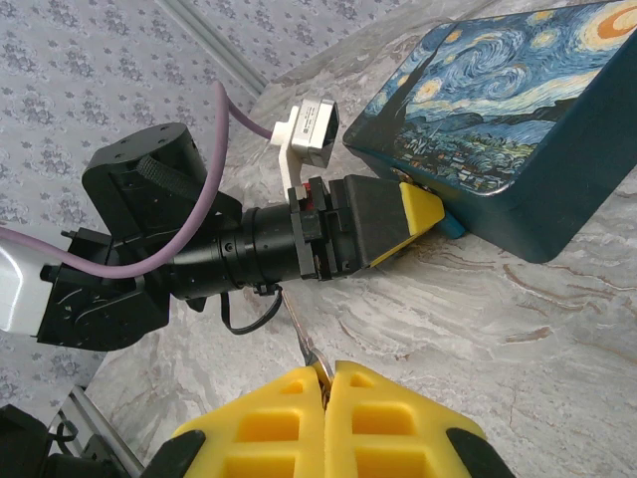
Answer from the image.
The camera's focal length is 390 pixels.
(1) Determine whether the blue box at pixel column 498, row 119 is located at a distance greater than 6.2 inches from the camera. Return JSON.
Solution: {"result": true}
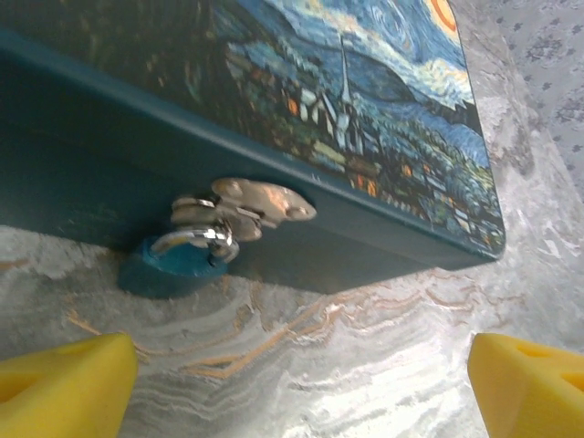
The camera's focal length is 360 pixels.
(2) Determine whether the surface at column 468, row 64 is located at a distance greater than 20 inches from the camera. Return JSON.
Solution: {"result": false}
